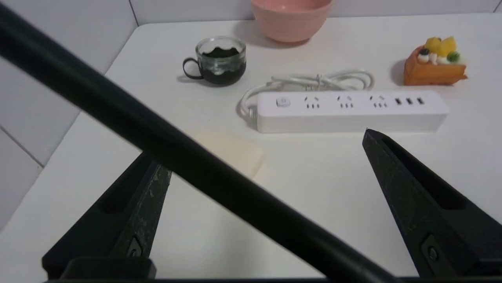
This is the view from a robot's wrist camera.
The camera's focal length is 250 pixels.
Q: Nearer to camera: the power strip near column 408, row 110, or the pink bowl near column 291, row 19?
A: the power strip
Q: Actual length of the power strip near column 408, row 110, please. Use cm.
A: 23.3 centimetres
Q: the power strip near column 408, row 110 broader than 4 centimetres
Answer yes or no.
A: yes
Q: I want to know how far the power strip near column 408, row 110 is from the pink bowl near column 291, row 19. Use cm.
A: 24.0 centimetres
